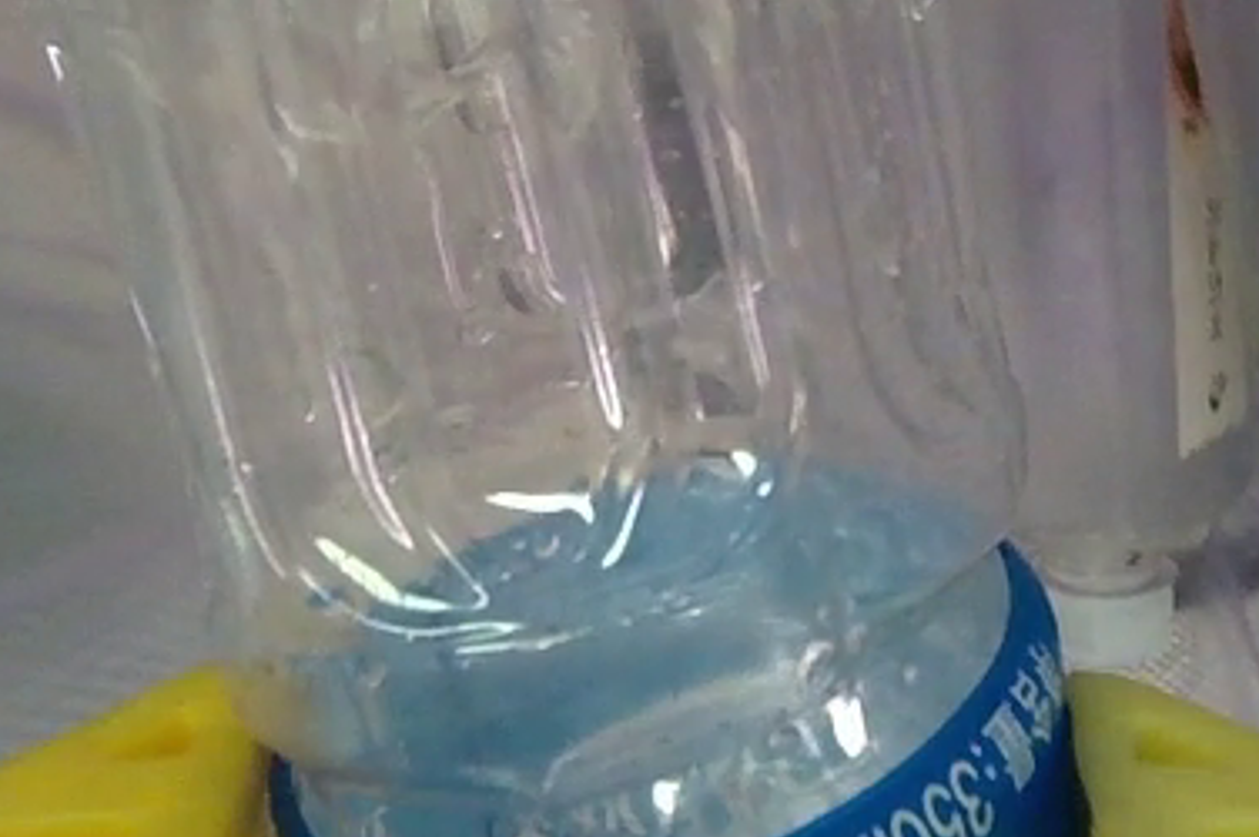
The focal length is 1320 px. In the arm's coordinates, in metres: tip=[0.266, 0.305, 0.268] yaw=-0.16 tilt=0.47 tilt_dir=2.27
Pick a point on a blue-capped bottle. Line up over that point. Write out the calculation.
Blue-capped bottle: at (544, 634)
Where the gripper would land: (665, 751)
Gap right in the picture ≈ -0.001 m
Gap up in the picture ≈ 0.015 m
Picture right, in the arm's axes = (cos(yaw), sin(yaw)) = (cos(-0.16), sin(-0.16)) = (0.987, -0.159)
Picture up, in the arm's axes = (-sin(yaw), cos(yaw)) = (0.159, 0.987)
Move = gap right × picture right + gap up × picture up = -0.001 × (0.987, -0.159) + 0.015 × (0.159, 0.987) = (0.001, 0.015) m
Goal = tip + move = (0.266, 0.305) + (0.001, 0.015) = (0.267, 0.320) m
Distance to move = √(0.001² + 0.015²) = 0.015 m
Already lined up (within 0.02 m)? 0.015 < 0.02, so yes
